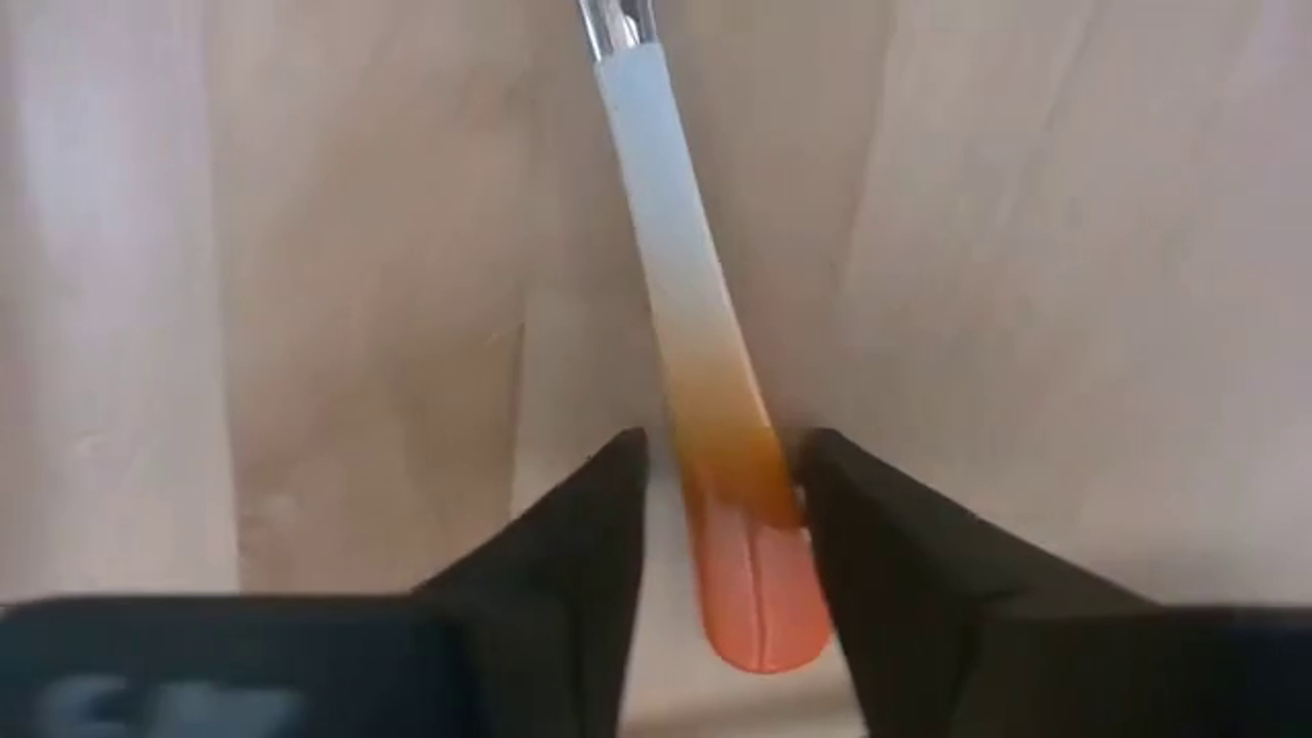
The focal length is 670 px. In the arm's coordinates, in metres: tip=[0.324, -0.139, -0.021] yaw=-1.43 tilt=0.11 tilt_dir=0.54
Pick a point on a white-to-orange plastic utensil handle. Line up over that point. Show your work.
White-to-orange plastic utensil handle: at (687, 349)
Where the gripper would land: (716, 478)
Error right in the image ≈ -0.005 m
Error up in the image ≈ 0.026 m
Image right, in the arm's axes = (cos(yaw), sin(yaw)) = (cos(-1.43), sin(-1.43)) = (0.140, -0.990)
Image up, in the arm's axes = (-sin(yaw), cos(yaw)) = (0.990, 0.140)
Move = error right × image right + error up × image up = -0.005 × (0.140, -0.990) + 0.026 × (0.990, 0.140) = (0.025, 0.009) m
New position = tip + move = (0.324, -0.139) + (0.025, 0.009) = (0.349, -0.130) m
Distance to move = √(0.025² + 0.009²) = 0.027 m
Lined up before moving (within 0.02 m)? 0.027 ≥ 0.02, so no
